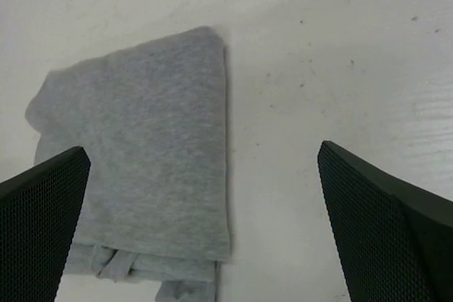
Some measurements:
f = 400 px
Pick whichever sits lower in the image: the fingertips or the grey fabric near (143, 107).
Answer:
the fingertips
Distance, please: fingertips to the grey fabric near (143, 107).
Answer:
17.2 centimetres
